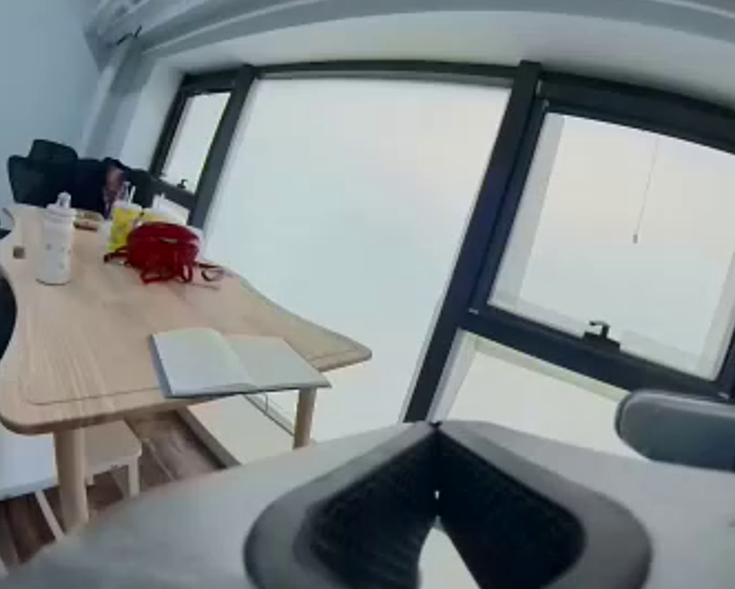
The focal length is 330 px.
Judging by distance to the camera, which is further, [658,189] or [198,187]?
[198,187]

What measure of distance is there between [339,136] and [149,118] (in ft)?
5.82

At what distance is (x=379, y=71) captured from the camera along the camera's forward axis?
1255 mm

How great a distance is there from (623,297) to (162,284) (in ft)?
4.35

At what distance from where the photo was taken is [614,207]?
2.694 feet

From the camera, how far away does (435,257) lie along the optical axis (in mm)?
1163

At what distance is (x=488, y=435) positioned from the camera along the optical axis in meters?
0.10

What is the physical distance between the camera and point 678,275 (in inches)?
28.67

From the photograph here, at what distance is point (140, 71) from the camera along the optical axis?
83.71 inches

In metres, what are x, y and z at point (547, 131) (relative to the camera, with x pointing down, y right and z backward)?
(-0.533, 0.585, -0.910)

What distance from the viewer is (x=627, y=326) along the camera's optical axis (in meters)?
0.82

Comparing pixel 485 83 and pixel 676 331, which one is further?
pixel 485 83

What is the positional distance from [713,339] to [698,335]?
2.13 inches

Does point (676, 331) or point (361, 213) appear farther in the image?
point (361, 213)

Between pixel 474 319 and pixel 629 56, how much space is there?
940mm

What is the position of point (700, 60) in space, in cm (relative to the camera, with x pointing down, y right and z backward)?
(-60.2, 86.1, -47.8)

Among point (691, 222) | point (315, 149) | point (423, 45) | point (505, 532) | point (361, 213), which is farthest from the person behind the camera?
point (315, 149)

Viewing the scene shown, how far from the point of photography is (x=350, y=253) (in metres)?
1.38

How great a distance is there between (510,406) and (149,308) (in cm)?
105.1

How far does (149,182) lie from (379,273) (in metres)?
1.19

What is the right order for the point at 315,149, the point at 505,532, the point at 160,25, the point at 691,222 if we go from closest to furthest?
1. the point at 505,532
2. the point at 691,222
3. the point at 315,149
4. the point at 160,25

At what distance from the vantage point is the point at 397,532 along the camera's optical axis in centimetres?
9.0

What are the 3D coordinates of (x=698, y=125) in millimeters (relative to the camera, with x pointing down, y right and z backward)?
(-491, 983, -622)
